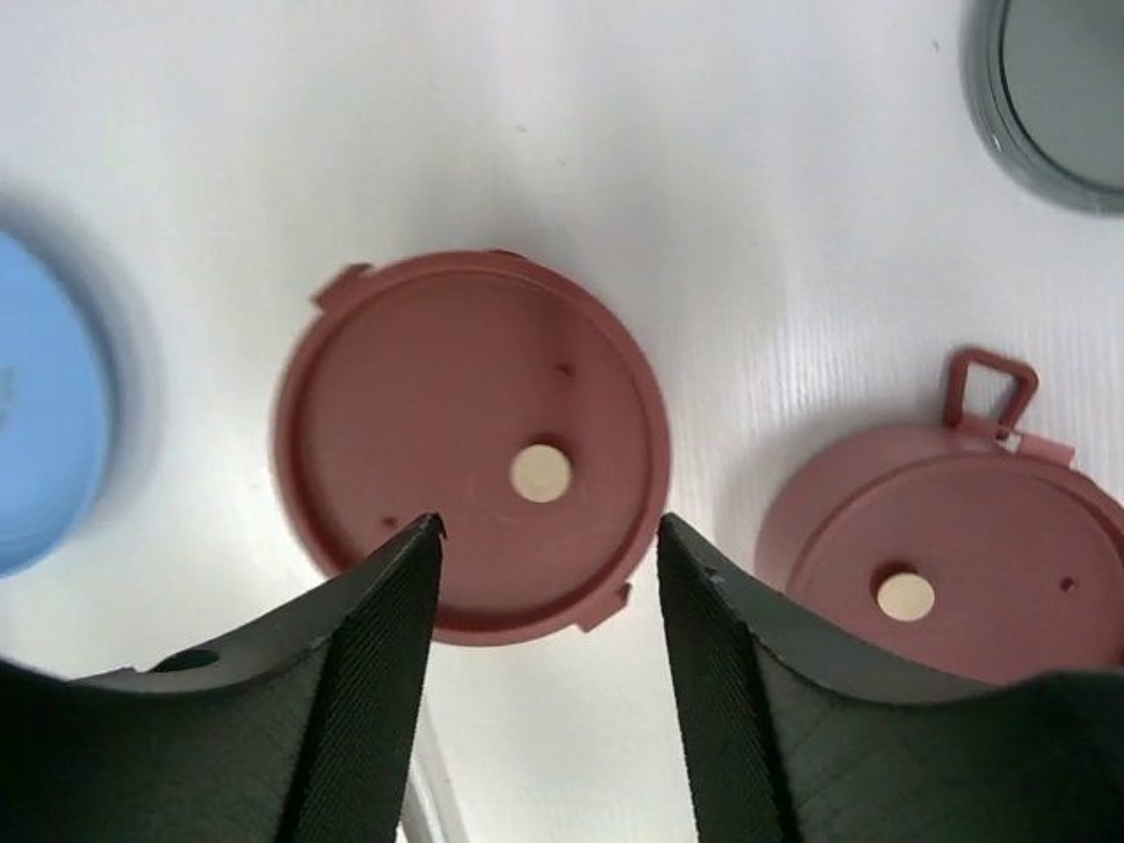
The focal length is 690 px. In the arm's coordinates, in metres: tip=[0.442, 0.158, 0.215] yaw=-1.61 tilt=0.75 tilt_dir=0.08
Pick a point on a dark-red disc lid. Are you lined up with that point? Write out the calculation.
Dark-red disc lid: at (462, 385)
Where the gripper would land if lowered straight down: (579, 446)
Gap right in the image ≈ -0.043 m
Gap up in the image ≈ 0.021 m
Image right, in the arm's axes = (cos(yaw), sin(yaw)) = (cos(-1.61), sin(-1.61)) = (-0.039, -0.999)
Image up, in the arm's axes = (-sin(yaw), cos(yaw)) = (0.999, -0.039)
Move = gap right * image right + gap up * image up = -0.043 * (-0.039, -0.999) + 0.021 * (0.999, -0.039) = (0.023, 0.042) m
Target = tip + move = (0.442, 0.158) + (0.023, 0.042) = (0.465, 0.200) m
Length of the move = sqrt(0.023^2 + 0.042^2) = 0.048 m
Lined up (within 0.02 m)? 0.048 >= 0.02, so no
